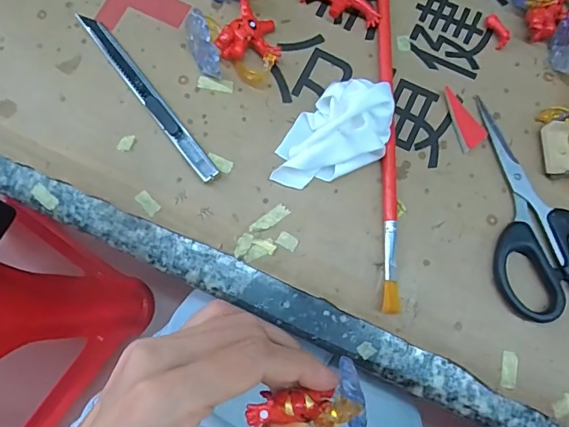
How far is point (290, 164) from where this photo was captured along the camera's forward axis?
25.6cm

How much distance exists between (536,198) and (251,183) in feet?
0.53

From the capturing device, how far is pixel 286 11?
296mm

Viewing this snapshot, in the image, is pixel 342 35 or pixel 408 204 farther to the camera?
pixel 342 35

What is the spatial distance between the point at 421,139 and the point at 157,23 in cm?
17.8

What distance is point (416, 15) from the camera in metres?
0.30

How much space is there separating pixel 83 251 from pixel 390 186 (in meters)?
0.73

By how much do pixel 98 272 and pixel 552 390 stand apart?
2.488 feet

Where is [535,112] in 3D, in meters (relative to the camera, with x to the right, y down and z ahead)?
(0.150, -0.061, 0.281)

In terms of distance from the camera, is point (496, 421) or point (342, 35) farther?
point (342, 35)

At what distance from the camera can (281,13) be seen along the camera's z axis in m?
0.30

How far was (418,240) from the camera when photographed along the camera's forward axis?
26.2 centimetres

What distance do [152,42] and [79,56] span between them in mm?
45

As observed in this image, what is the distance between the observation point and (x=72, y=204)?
0.27m

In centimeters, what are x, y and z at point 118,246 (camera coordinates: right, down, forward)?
(-9.6, 1.9, 27.1)

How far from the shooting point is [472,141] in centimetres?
27.3

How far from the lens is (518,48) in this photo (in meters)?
0.29

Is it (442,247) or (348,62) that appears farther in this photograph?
(348,62)

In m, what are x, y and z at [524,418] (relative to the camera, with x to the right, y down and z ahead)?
(0.128, 0.109, 0.250)

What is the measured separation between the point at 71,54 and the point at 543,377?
0.33 m

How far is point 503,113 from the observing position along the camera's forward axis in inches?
11.05
